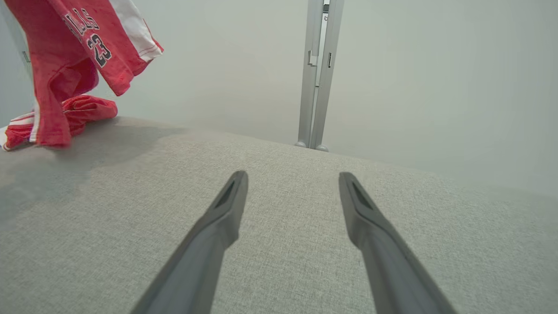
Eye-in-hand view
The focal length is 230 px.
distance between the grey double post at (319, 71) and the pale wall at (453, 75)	32.2 centimeters
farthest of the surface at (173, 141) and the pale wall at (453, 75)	the pale wall at (453, 75)
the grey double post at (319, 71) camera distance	62.0 centimeters
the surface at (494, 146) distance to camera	56.5 centimeters
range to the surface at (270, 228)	23.7 centimeters
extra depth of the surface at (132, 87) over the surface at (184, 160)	48.6 centimeters
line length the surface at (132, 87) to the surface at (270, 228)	85.2 centimeters
